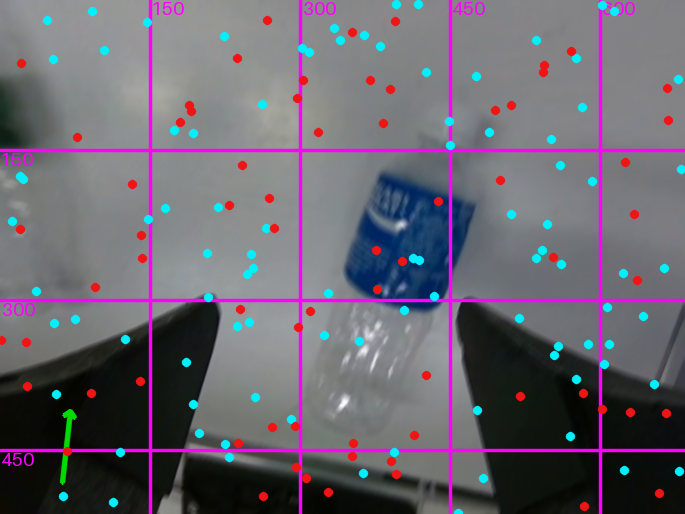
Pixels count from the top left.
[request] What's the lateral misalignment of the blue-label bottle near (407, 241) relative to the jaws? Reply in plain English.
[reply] Measured sideways from the fingers, the position of the blue-label bottle near (407, 241) is 36 mm right.
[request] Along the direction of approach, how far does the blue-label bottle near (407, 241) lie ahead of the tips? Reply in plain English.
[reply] For the fingertips to be even with the blue-label bottle near (407, 241), the arm must advance 72 mm.
